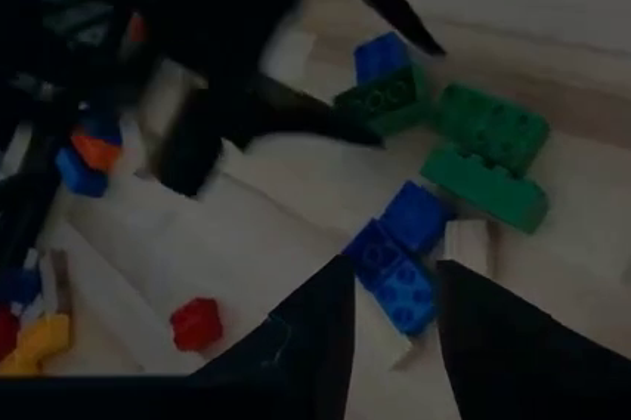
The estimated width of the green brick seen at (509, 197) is 1 inch.
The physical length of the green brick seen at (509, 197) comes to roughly 3 inches.
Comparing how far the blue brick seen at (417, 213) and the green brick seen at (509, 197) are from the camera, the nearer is the green brick.
